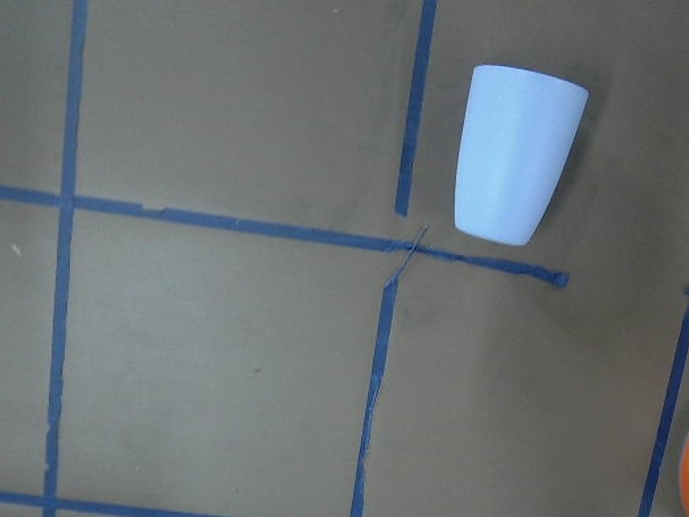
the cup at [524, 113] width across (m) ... 0.070
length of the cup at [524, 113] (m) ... 0.106
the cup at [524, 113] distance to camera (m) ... 0.386
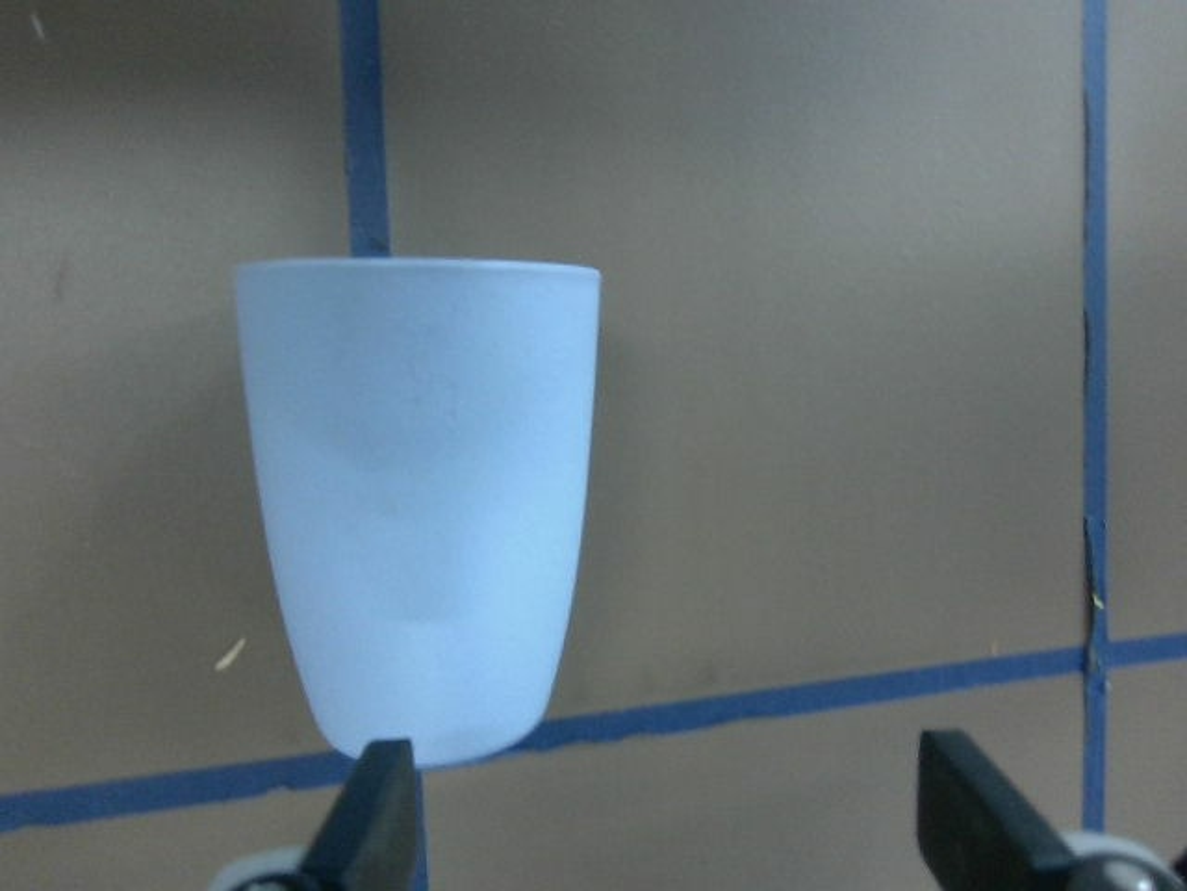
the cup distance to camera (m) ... 0.163
